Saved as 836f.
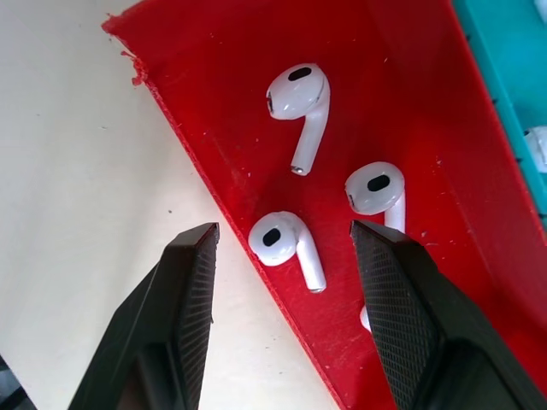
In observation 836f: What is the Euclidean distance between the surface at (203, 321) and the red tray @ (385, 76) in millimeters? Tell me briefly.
Just about 102 millimeters.

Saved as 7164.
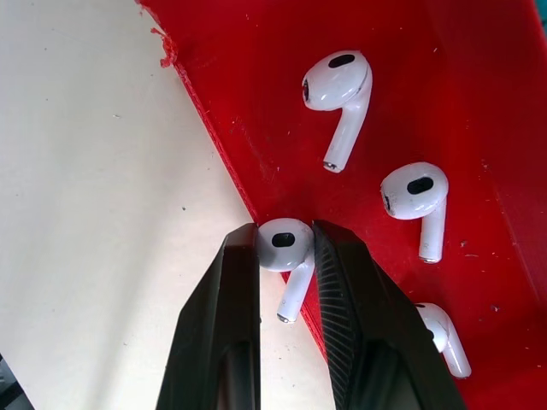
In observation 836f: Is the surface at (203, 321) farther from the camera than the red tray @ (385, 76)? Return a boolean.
False

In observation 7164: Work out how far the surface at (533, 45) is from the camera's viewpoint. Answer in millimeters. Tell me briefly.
That's 75 millimeters.

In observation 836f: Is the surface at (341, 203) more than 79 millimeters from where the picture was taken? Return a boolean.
True

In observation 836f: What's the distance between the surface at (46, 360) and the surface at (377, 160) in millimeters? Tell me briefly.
approx 154 millimeters

